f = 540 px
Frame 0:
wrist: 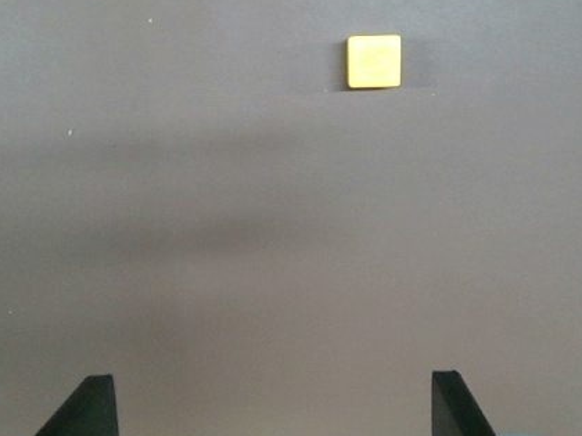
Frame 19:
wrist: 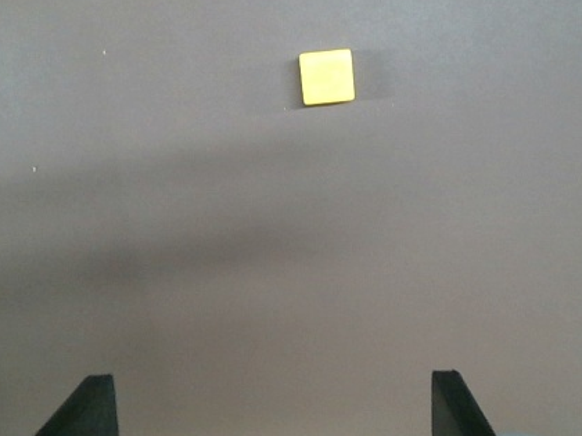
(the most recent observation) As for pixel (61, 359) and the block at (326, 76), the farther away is pixel (61, 359).
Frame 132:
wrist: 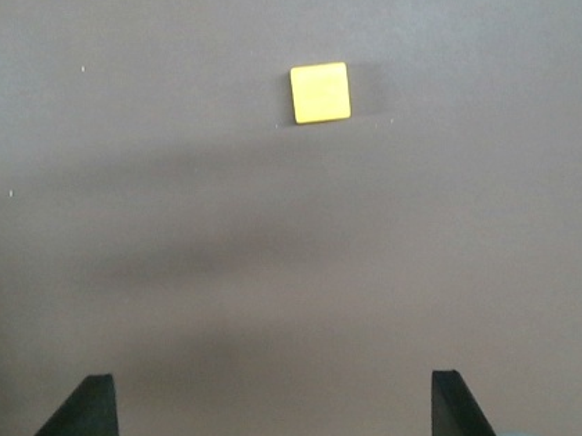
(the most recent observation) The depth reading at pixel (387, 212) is fifty-five centimetres.
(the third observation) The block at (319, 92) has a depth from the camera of forty-eight centimetres.
